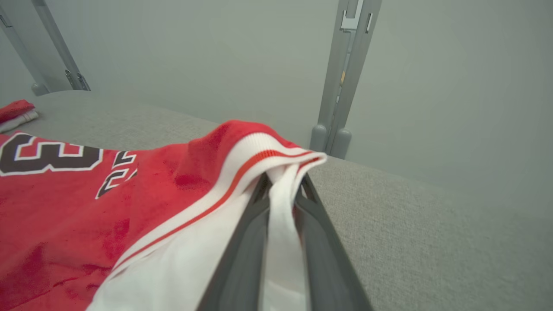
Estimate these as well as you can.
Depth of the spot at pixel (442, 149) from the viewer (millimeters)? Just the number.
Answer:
499
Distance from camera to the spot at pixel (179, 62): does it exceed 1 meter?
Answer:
No
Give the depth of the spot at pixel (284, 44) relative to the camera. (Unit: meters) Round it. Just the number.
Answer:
0.49
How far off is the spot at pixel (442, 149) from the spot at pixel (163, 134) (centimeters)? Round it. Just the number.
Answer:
60
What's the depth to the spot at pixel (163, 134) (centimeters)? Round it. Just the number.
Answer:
34
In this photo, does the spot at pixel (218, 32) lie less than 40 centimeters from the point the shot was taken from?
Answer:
No
